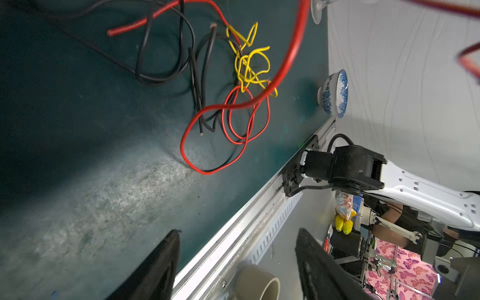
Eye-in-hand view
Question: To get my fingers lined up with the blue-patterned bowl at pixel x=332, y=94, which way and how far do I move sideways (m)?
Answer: Around 0.240 m to the right.

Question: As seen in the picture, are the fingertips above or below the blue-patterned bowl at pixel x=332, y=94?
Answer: The fingertips appear below the blue-patterned bowl at pixel x=332, y=94 in the picture.

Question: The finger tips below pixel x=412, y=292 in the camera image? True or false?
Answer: False.

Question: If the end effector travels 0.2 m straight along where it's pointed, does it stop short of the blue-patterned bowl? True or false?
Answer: True.

